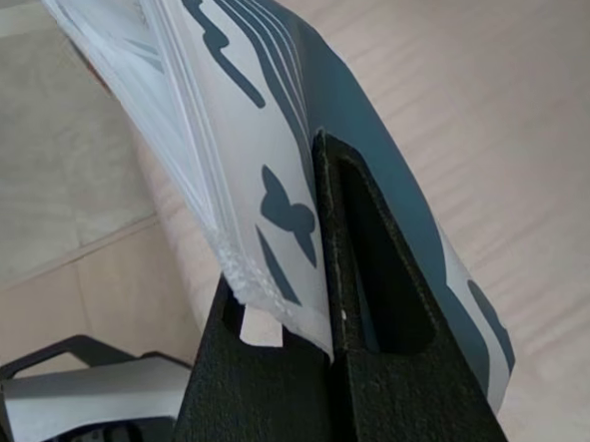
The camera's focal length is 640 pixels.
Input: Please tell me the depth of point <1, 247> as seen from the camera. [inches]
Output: Roughly 51.0 in
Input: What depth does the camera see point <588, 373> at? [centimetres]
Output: Roughly 27.7 cm
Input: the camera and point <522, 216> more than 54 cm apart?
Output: No
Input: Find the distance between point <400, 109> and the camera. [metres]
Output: Roughly 0.354 m
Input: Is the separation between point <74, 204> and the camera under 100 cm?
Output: No
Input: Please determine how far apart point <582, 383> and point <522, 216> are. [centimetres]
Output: Roughly 7.9 cm
